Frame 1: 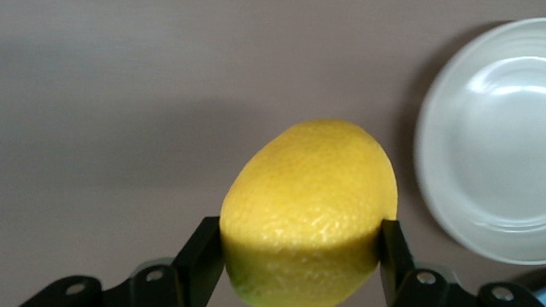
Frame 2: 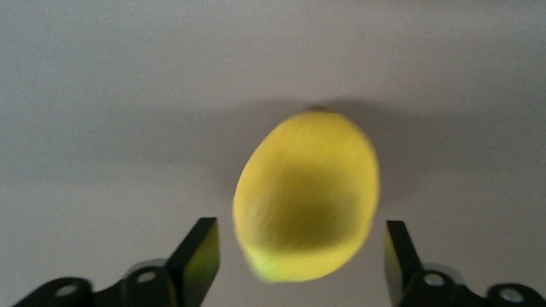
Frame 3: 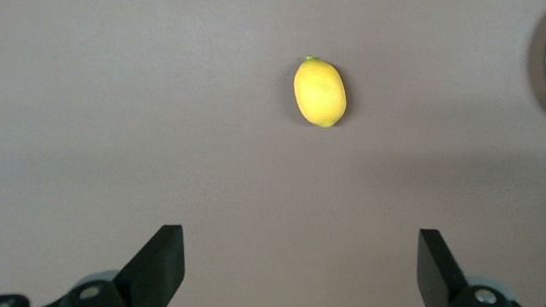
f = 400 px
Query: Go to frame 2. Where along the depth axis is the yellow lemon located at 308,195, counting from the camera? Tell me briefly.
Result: The distance from the camera to the yellow lemon located at 308,195 is 179 mm.
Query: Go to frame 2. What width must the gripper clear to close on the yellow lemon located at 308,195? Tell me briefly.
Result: The width across the yellow lemon located at 308,195 works out to 72 mm.
